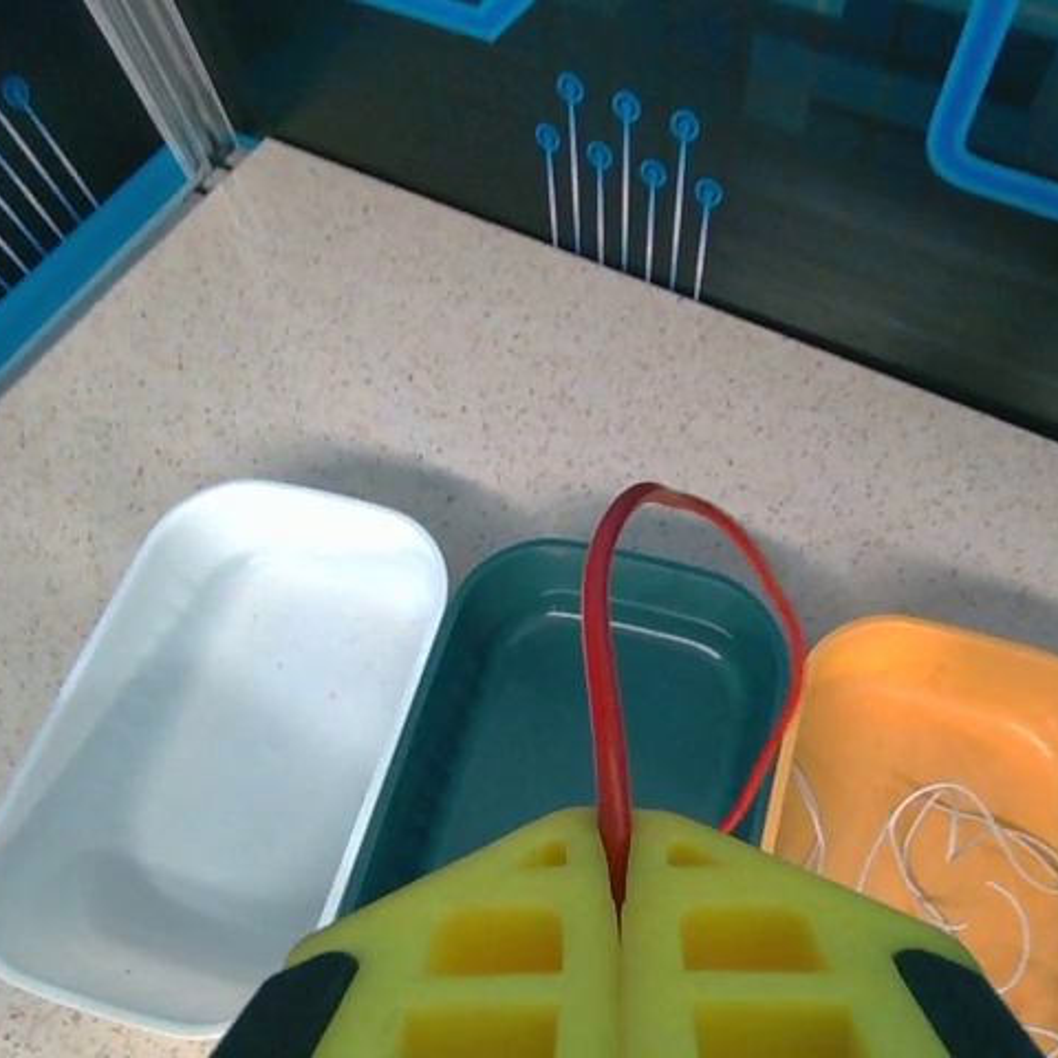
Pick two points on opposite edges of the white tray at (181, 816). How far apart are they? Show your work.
Physical span: about 24.5 cm
Edge pixels: (91, 1010), (347, 500)
Span in pixels = sqrt((347 - 91)^2 + (1010 - 500)^2) = 571 px
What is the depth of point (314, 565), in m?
0.490
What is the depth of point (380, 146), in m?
0.617
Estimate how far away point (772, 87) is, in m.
0.436
